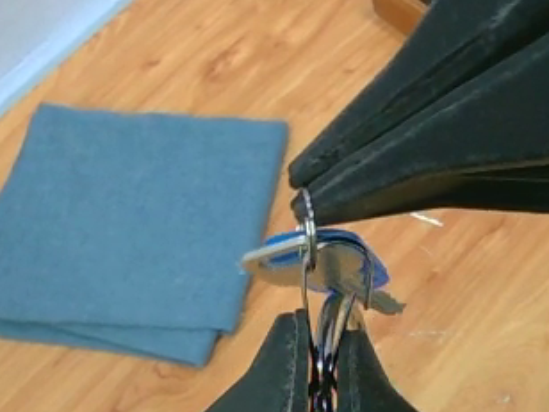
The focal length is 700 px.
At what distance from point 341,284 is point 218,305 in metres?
0.370

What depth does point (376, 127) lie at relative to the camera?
115mm

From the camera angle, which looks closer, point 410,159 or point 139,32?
point 410,159

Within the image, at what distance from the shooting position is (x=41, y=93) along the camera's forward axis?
2.331 ft

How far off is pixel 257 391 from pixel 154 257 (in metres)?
0.457

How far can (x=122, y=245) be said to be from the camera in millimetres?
562

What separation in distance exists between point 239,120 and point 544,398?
32.5 cm

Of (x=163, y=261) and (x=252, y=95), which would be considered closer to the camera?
(x=163, y=261)

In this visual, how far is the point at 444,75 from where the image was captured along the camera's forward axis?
0.102 m

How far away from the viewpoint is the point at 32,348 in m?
0.556

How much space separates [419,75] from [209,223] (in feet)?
1.485

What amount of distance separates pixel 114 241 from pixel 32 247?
2.81 inches

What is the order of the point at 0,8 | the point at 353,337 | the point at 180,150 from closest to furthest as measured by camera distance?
the point at 353,337 → the point at 180,150 → the point at 0,8

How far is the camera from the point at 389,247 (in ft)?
1.678

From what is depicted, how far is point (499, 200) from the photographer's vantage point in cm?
13.0

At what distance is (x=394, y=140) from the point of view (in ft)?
0.364

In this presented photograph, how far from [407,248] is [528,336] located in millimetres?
107

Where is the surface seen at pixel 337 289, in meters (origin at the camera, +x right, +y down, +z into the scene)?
(0.013, 0.018, 0.145)

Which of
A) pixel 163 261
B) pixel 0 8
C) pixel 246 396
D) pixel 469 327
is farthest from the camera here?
pixel 0 8

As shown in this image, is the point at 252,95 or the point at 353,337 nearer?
the point at 353,337

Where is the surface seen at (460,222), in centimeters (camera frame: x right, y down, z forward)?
(13.8, 1.2, 50.5)

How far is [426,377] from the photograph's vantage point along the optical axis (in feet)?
1.484

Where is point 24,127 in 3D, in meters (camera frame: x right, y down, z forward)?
(-0.238, -0.074, 0.690)
